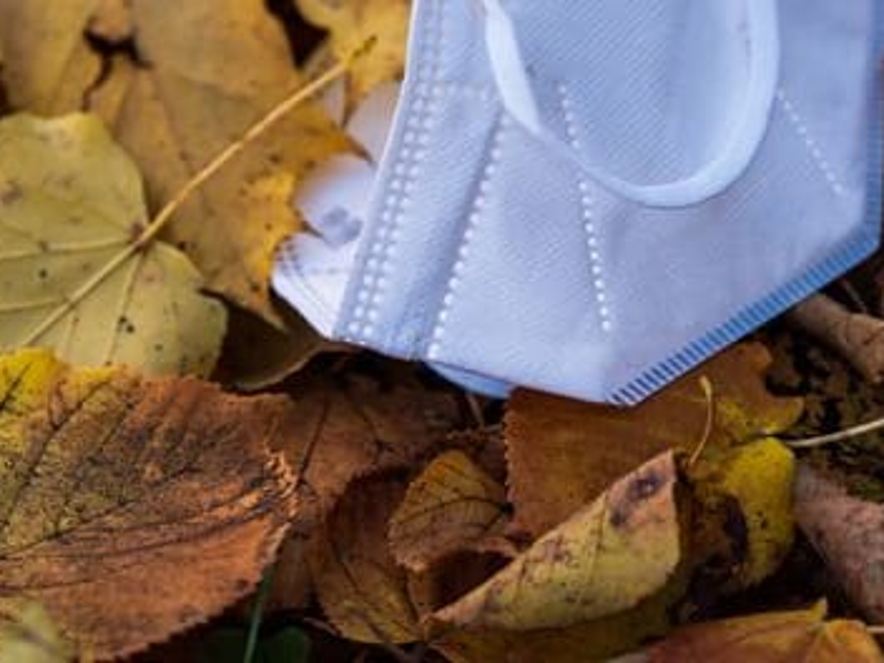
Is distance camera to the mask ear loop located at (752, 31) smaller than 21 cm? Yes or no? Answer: no
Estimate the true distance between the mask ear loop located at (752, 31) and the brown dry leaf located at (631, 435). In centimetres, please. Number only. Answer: 9.2
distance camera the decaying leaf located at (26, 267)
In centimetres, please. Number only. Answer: 53.8
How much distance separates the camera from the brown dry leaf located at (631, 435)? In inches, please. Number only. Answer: 20.0
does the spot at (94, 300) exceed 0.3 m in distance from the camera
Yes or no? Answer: yes
